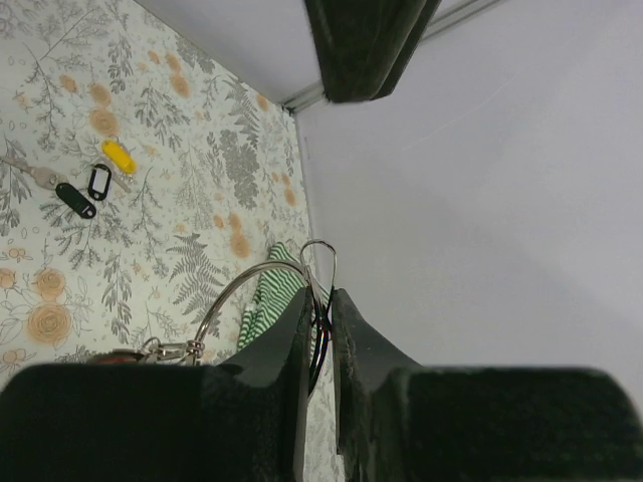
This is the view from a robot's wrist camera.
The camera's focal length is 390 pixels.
Operator: I want to know how far the point at 327,201 is from the camera. Use cm.
Robot: 90.3
Operator: Depth estimate for the point at 73,249, please. Use cm.
Robot: 42.2
Operator: hey which is further back, the point at 454,324 or the point at 275,449
Robot: point at 454,324
Operator: Given the point at 401,264 and the point at 78,435, return the one closer to the camera.
Robot: point at 78,435
Operator: So is the point at 310,71 further from the camera than 200 centimeters, would you say?
Robot: no
Operator: Between the point at 454,324 and the point at 327,201, what's the distance (cm)?
Robot: 38.7
